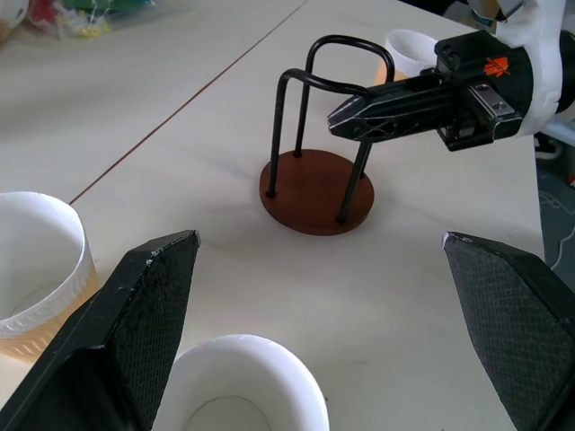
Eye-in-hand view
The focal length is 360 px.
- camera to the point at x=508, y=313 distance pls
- ~7.3 cm
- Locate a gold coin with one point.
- I don't see the gold coin anywhere in the frame.
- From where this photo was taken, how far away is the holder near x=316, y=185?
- ~31.8 cm
